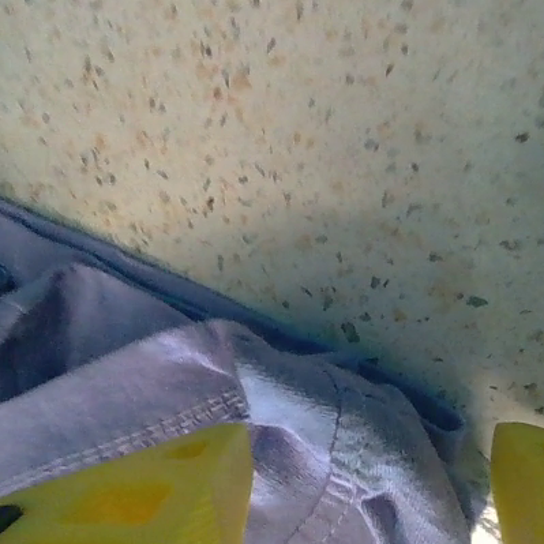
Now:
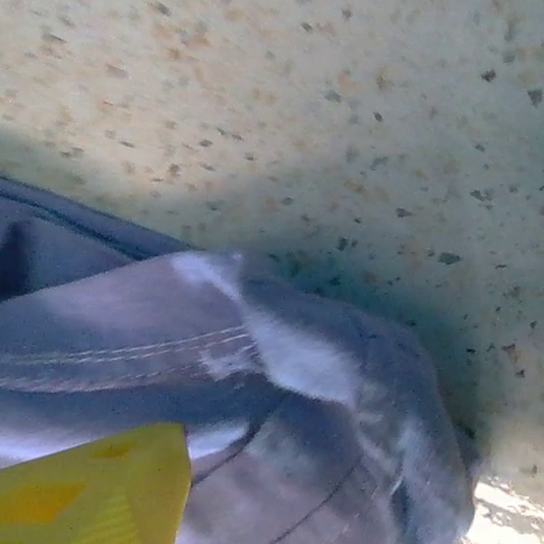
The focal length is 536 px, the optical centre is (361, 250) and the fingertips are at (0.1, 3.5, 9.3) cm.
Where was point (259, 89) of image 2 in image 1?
[300, 132]
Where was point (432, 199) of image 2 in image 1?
[463, 246]
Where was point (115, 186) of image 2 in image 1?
[149, 214]
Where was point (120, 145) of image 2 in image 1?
[157, 175]
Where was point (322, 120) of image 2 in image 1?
[360, 166]
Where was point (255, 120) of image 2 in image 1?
[294, 161]
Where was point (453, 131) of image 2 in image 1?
[486, 185]
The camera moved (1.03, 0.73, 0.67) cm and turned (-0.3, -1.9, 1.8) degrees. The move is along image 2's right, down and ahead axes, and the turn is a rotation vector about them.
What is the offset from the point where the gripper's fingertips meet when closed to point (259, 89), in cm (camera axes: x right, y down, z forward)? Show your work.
Same point in image 1: (300, 132)
Lens distortion: small
Corrected for the turn = (300, 132) rotated by (0.3, 1.9, -1.8) degrees = (314, 131)
Shift in x = 314 - 259 = 55 px
Pixels from centre = 314 - 361 = -47 px
Depth = (focal length × move right - pixels from centre × move ahead) / shift = (536 × 1.03 - (-47) × 0.67) / 55 = (552.08 - (-31.49)) / 55 = 583.57 / 55 = 10.6 cm
Right of the camera = (x - centre x) × depth / focal length = (259 - 361) × 10.6 / 536 = -2.0 cm
Down from the camera = (y - centre y) × depth / focal length = (89 - 250) × 10.6 / 536 = -3.2 cm
From the fingertips = (right, down, depth) - fingertips = (-2.0, -3.2, 10.6) - (0.1, 3.5, 9.3) = (-2.1, -6.7, 1.3) cm
Between the fingers? no
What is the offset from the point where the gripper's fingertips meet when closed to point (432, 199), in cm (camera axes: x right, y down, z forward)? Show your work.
Same point in image 1: (463, 246)
Lens distortion: small
Corrected for the turn = (463, 246) rotated by (0.3, 1.9, -1.8) degrees = (481, 240)
Shift in x = 481 - 432 = 49 px
Pixels from centre = 481 - 361 = 120 px
Depth = (focal length × move right - pixels from centre × move ahead) / shift = (536 × 1.03 - 120 × 0.67) / 49 = (552.08 - 80.4) / 49 = 471.68 / 49 = 9.6 cm
Right of the camera = (x - centre x) × depth / focal length = (432 - 361) × 9.6 / 536 = 1.3 cm
Down from the camera = (y - centre y) × depth / focal length = (199 - 250) × 9.6 / 536 = -0.9 cm
From the fingertips = (right, down, depth) - fingertips = (1.3, -0.9, 9.6) - (0.1, 3.5, 9.3) = (1.2, -4.4, 0.3) cm
Between the fingers? no
